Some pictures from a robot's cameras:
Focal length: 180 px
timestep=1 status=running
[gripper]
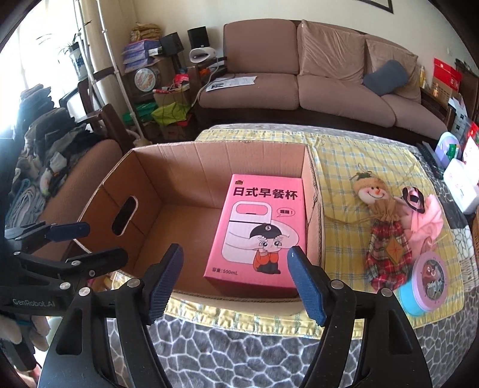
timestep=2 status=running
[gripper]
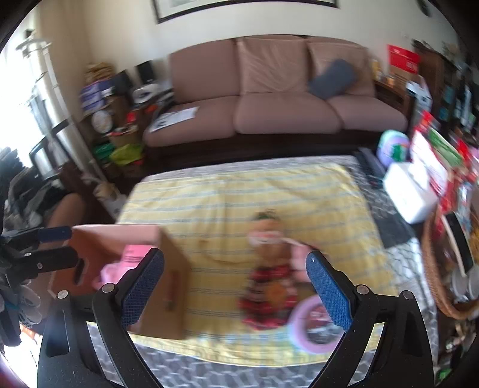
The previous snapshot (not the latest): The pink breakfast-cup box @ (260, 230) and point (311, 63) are 142 cm apart.
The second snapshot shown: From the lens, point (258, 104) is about 102 cm away.
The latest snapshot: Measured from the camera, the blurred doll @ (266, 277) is 32 cm away.
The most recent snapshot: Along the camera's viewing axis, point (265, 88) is 119 cm out.
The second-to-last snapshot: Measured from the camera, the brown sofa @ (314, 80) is 94 cm away.
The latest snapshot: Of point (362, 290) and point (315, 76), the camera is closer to point (362, 290).
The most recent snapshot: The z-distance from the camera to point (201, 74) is 126 cm.
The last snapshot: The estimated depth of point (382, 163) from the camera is 49 cm.
